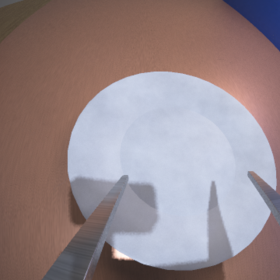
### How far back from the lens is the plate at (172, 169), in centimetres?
Approximately 17.7cm.

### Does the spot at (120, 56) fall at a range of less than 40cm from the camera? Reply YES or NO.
YES

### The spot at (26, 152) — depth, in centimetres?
17.7cm.

